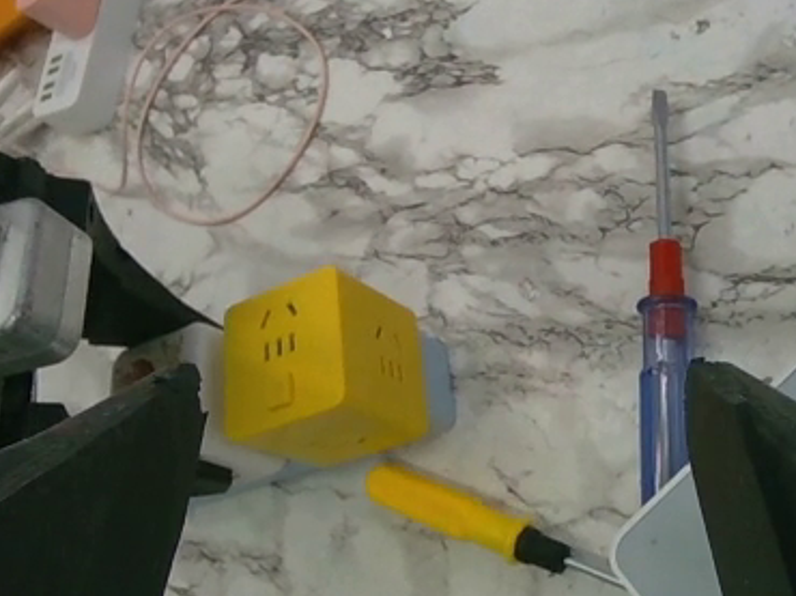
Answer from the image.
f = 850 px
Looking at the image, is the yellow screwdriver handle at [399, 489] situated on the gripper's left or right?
left

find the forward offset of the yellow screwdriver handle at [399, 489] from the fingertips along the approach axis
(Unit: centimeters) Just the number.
8.3

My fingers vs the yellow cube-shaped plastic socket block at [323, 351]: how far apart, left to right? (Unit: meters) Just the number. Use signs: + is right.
-0.052

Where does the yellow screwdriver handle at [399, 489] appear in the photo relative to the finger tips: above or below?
below

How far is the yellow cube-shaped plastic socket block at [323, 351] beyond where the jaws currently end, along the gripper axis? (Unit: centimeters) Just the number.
10.1

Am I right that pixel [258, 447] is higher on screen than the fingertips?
no

